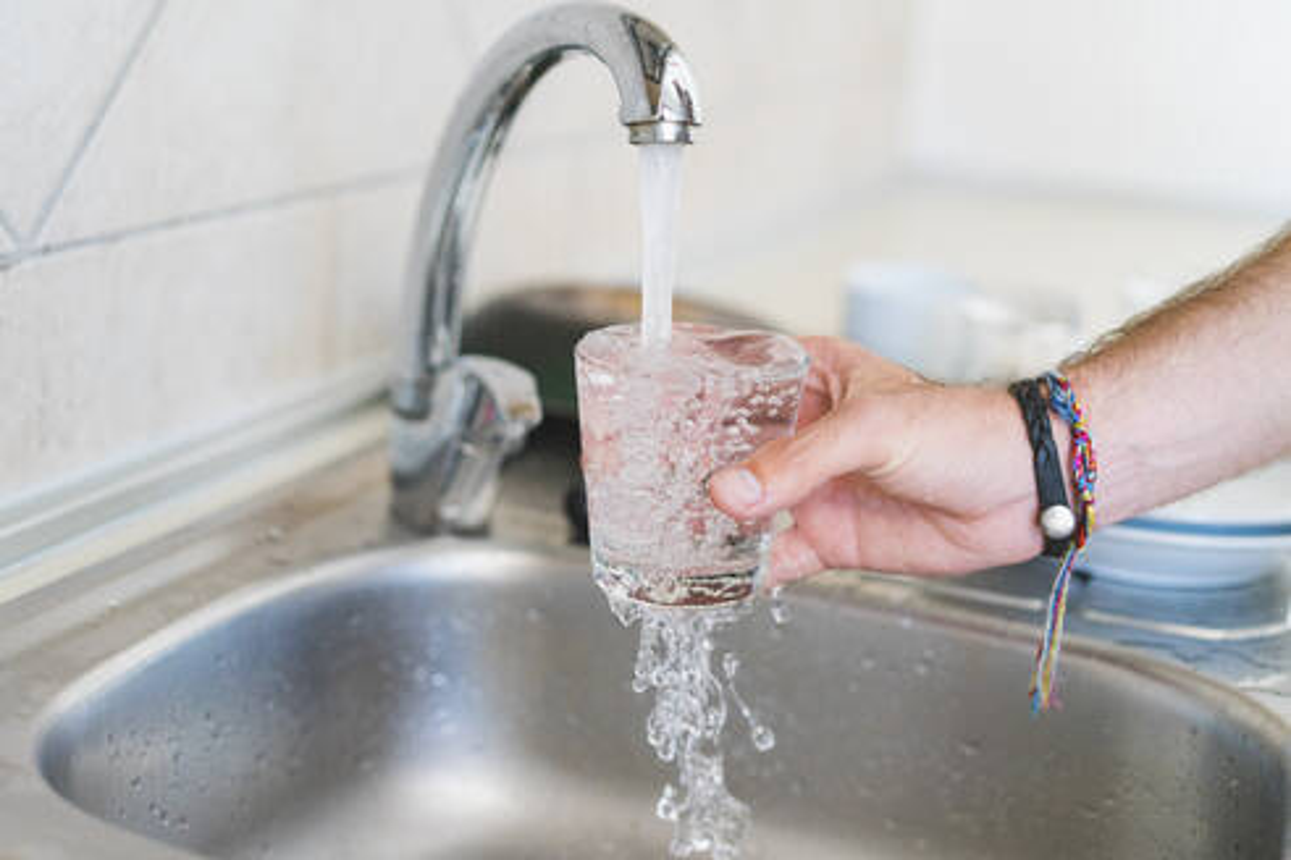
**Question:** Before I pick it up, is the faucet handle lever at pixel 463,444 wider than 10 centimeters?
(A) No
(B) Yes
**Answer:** A

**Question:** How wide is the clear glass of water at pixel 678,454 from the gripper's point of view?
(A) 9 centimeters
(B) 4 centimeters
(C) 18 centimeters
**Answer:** A

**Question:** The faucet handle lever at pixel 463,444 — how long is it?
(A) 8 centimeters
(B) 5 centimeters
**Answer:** A

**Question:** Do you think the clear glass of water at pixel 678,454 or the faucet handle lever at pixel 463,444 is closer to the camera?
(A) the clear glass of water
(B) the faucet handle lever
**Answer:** A

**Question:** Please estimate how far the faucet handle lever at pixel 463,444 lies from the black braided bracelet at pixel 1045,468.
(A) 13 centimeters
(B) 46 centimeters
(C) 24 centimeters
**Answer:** C

